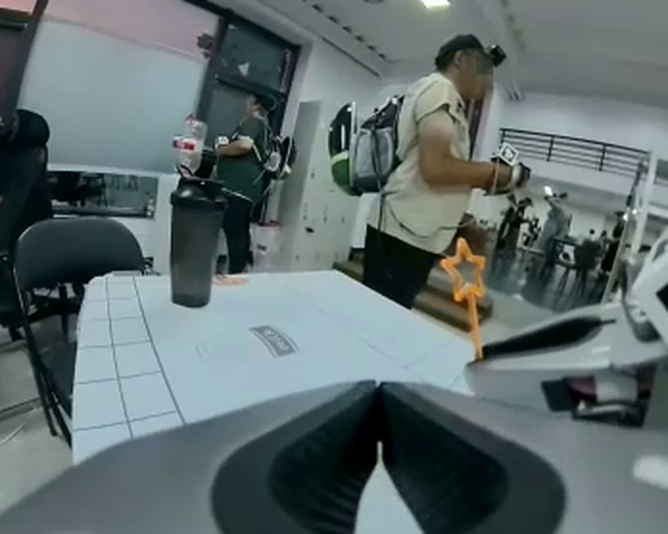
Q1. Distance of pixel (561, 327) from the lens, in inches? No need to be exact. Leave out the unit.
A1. 6

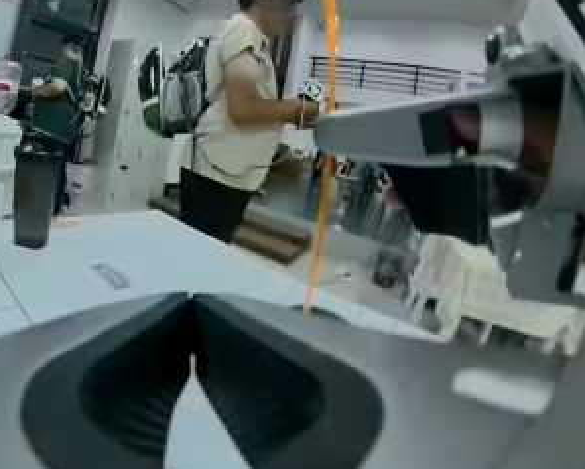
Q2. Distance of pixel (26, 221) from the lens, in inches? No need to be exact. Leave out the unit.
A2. 15

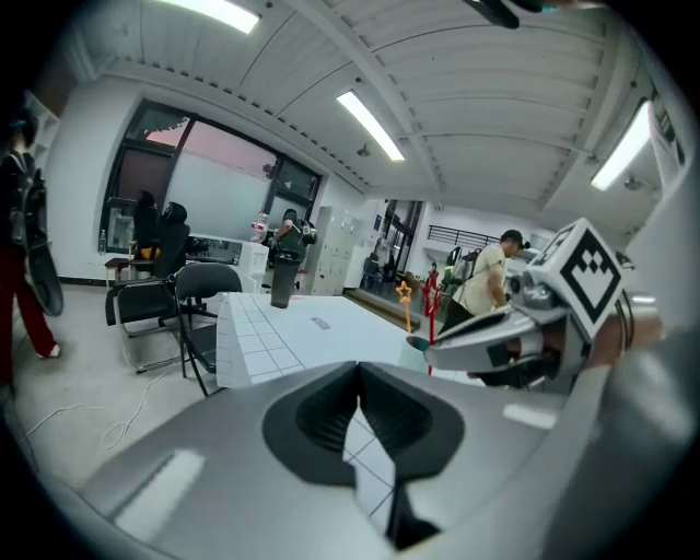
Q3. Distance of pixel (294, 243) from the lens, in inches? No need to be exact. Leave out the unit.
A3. 94

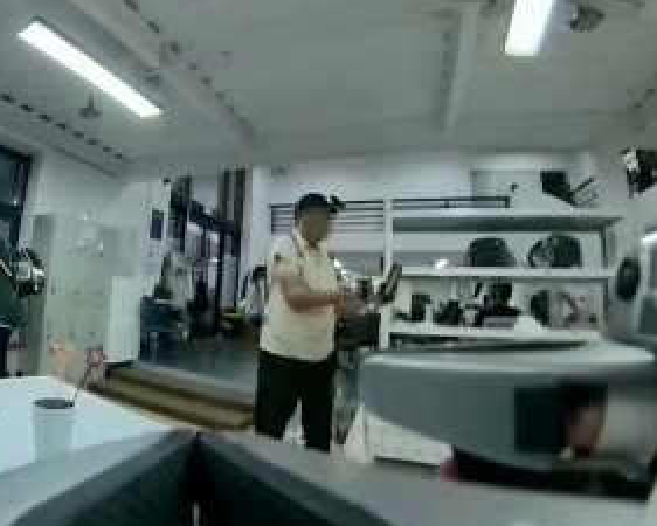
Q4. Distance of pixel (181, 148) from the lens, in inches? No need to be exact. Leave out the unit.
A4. 146

